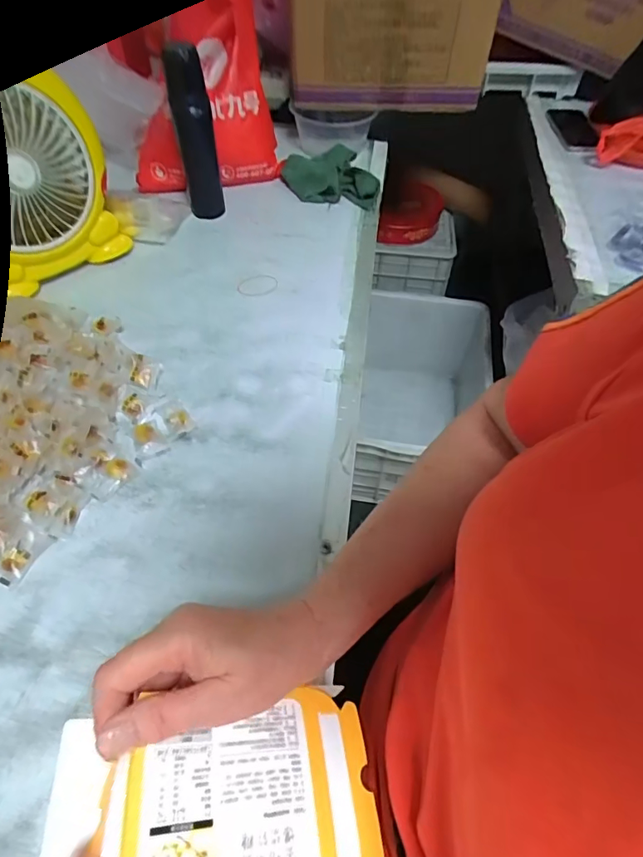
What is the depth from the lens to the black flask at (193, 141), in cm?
69.0
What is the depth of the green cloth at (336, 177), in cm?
80.8
